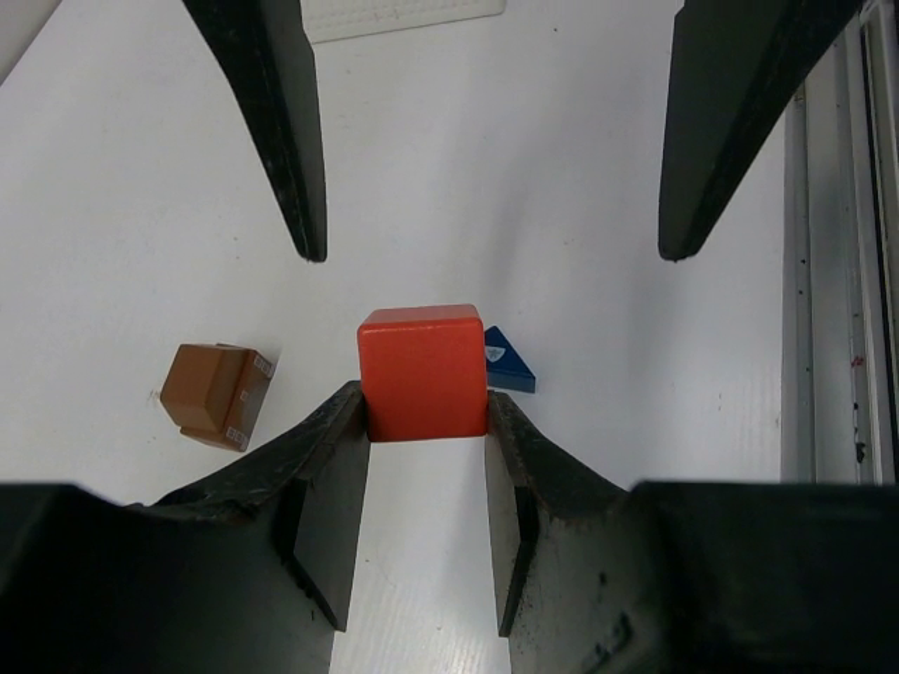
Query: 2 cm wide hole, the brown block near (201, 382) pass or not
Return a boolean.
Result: False
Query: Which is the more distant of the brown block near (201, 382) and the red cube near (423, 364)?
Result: The brown block lies farther out.
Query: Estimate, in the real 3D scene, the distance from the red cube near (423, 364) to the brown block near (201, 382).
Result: Roughly 22.1 cm in a straight line.
